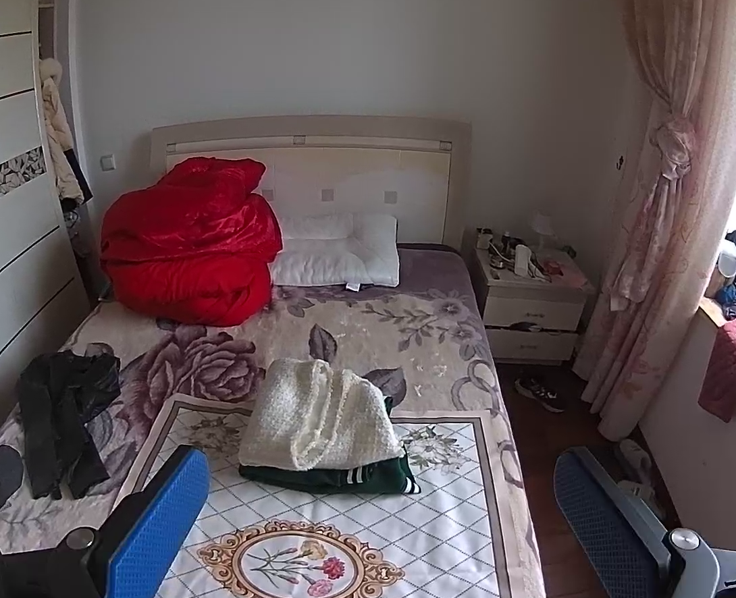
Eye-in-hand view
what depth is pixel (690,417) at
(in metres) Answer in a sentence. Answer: The scene depth at pixel (690,417) is 1.014 m.
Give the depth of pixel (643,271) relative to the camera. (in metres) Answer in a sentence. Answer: The camera sees pixel (643,271) at a depth of 1.112 m.
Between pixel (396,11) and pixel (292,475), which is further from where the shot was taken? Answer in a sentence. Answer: When pixel (292,475) and pixel (396,11) are compared by camera distance, the farther is pixel (396,11).
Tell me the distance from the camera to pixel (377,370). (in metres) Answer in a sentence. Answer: Seen from the camera, pixel (377,370) lies at a depth of 1.102 m.
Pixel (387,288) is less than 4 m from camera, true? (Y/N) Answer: Y
